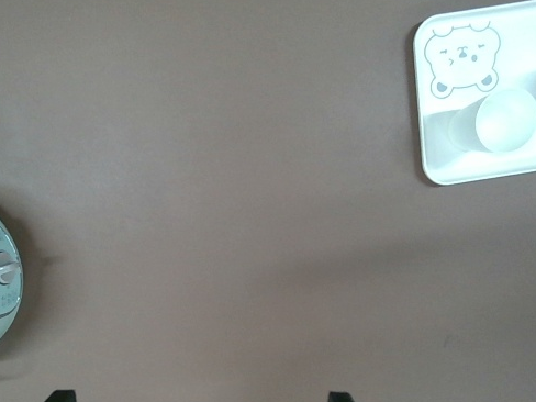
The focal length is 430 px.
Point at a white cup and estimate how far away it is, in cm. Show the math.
Position in the image: (500, 122)
Edge pixels: (493, 93), (493, 152)
Apparent size = 152 - 93 = 59 px
Actual size: about 6.8 cm
Depth = focal length * actual size / apparent size = 430 * 6.8 / 59 = 49.6 cm
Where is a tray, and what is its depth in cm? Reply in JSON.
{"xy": [518, 45], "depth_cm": 56.9}
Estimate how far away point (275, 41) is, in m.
0.562
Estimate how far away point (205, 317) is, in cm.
62.0
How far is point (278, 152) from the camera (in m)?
0.585
